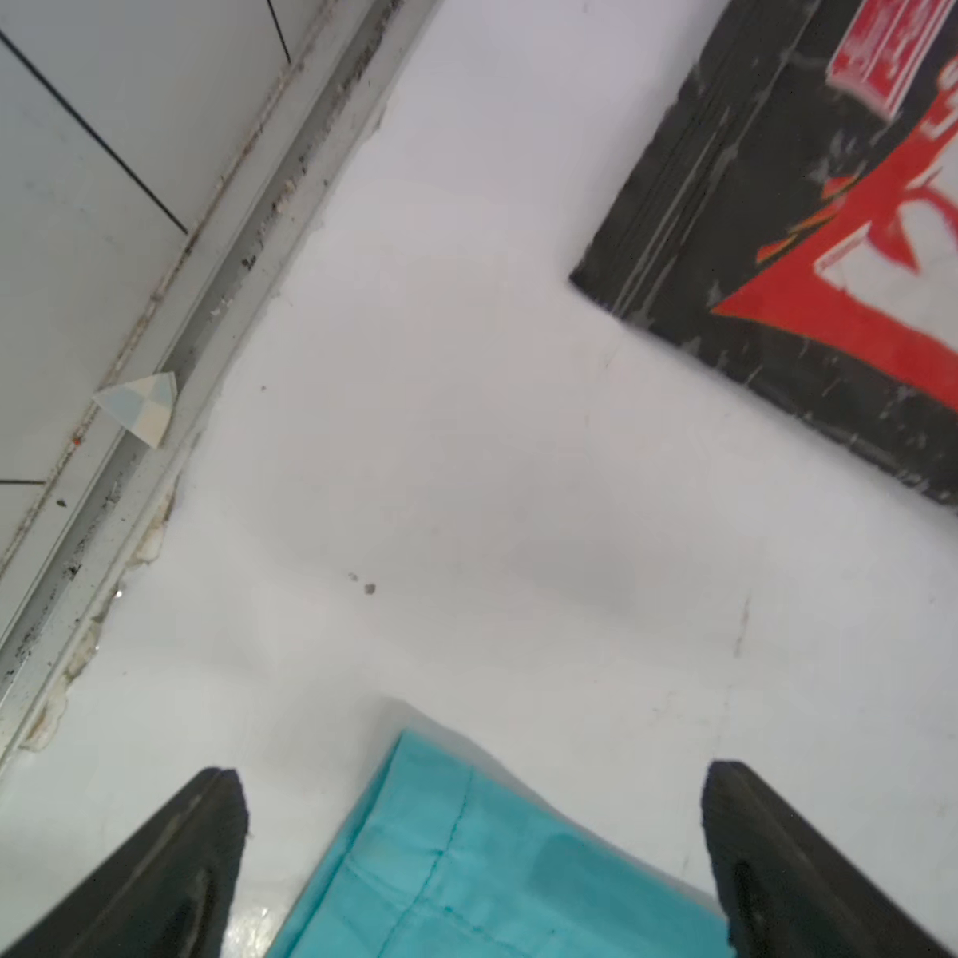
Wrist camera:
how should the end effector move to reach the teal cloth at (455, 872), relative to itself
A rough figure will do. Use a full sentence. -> The gripper-frame move from the fingertips to the teal cloth at (455, 872) is 0 cm to the right, 3 cm down and 0 cm forward.
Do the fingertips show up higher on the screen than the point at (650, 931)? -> Yes.
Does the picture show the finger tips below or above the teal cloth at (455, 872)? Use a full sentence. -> In the picture, the finger tips are above the teal cloth at (455, 872).
